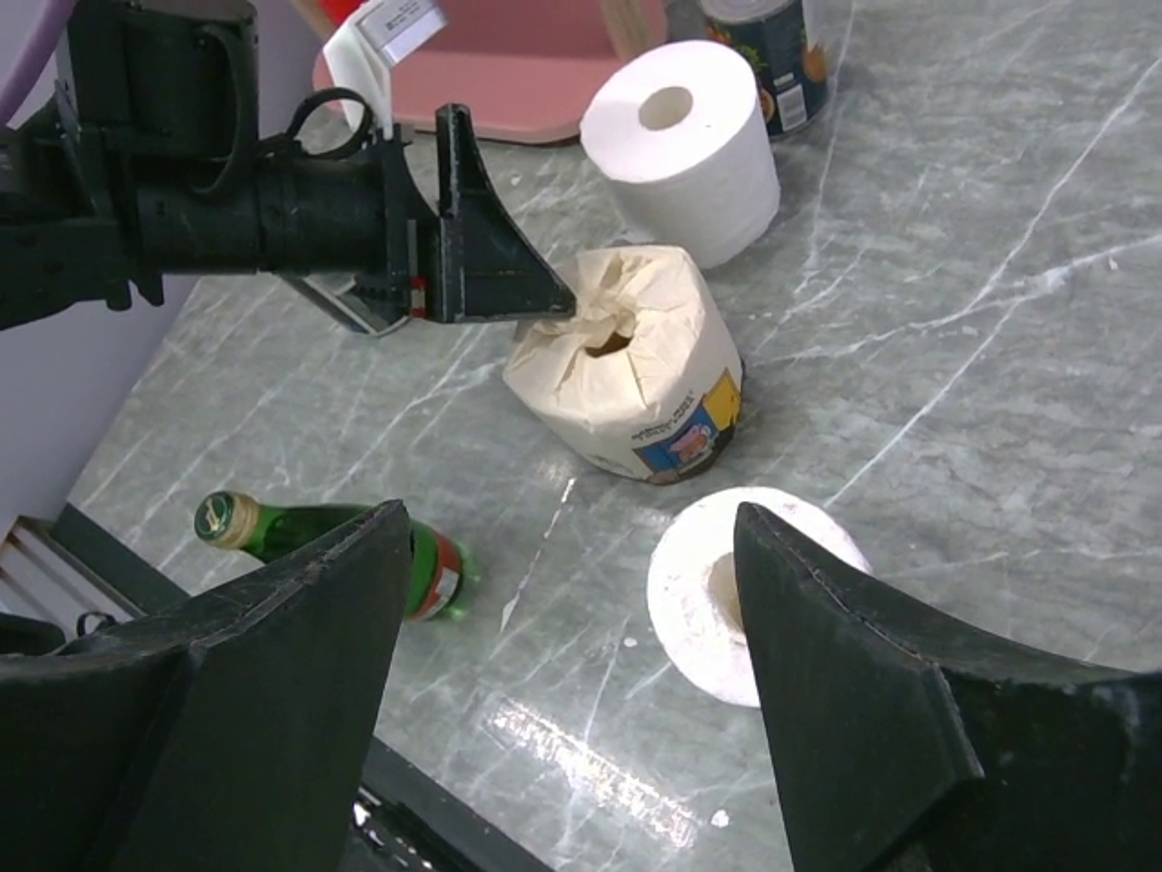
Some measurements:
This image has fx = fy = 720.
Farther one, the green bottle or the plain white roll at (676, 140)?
The plain white roll.
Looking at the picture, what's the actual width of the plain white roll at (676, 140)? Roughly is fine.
102 millimeters.
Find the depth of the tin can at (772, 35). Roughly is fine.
442 millimeters.
